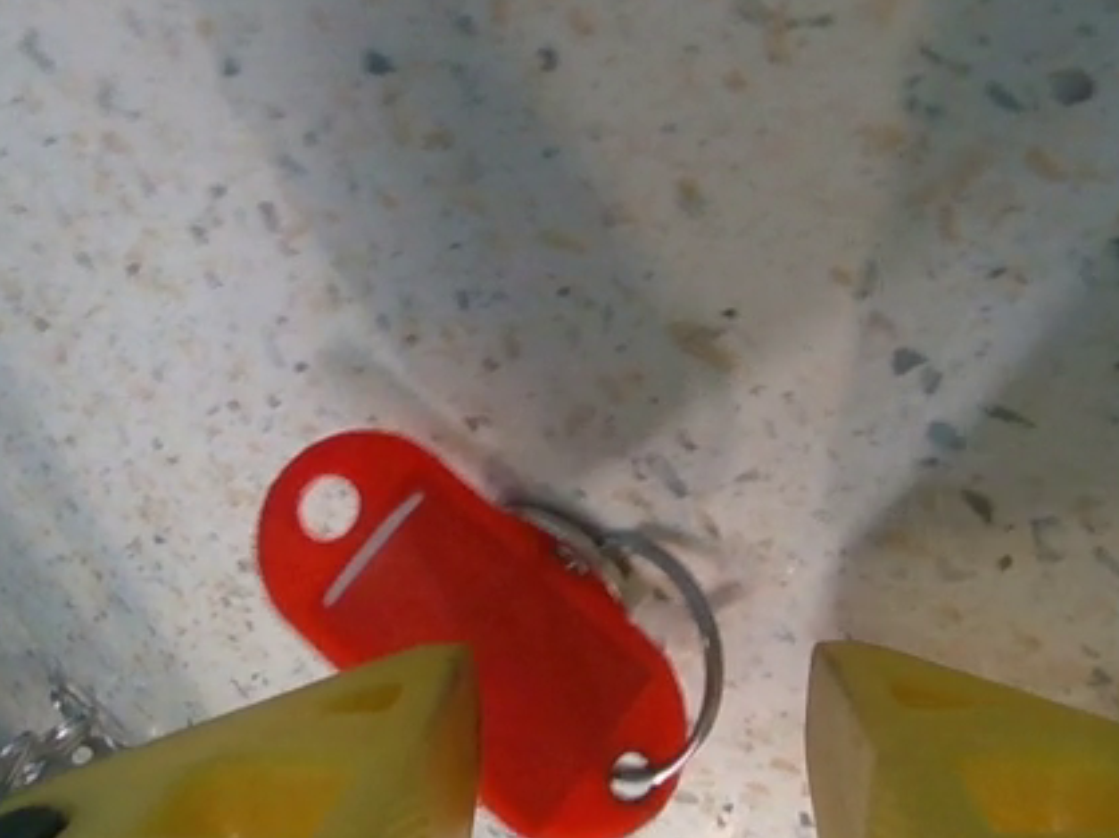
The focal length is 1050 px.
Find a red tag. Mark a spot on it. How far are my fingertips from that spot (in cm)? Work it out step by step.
Where the fingertips would meet: at (643, 697), depth: about 9.3 cm
Red tag: at (437, 566), depth: about 10.1 cm
Ahead = object depth - fingertip depth = 10.1 - 9.3 = 0.8 cm
Right of the fingertips: about -2.0 cm
Down from the fingertips: about -1.0 cm
Straight-line distance = sqrt(ahead^2 + right^2 + down^2) = sqrt(0.8^2 + (-2.0)^2 + (-1.0)^2) = 2.4 cm
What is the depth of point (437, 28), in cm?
8.0
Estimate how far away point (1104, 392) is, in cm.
6.9
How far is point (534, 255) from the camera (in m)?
0.088
